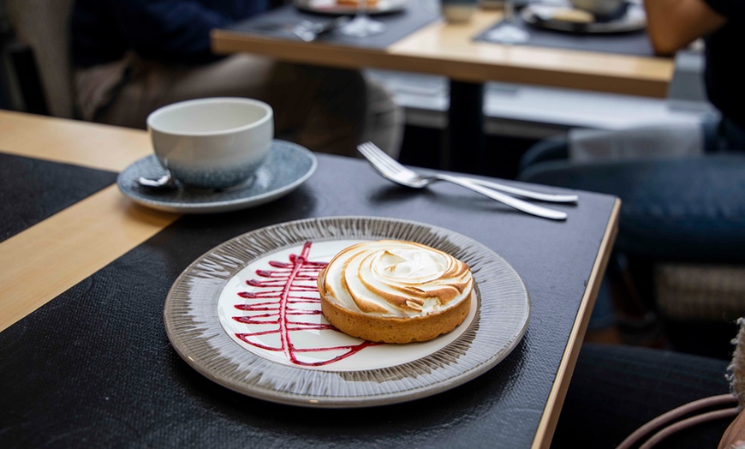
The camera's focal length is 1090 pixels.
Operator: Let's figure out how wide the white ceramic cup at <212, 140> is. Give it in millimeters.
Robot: Approximately 95 mm.
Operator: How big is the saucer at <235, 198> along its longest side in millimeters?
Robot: Approximately 153 mm.
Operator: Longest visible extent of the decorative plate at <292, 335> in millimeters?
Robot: Approximately 229 mm.
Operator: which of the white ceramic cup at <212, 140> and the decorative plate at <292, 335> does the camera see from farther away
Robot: The white ceramic cup.
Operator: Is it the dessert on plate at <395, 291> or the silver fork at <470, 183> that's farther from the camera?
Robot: The silver fork.
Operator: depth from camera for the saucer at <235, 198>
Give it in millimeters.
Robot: Approximately 856 mm.
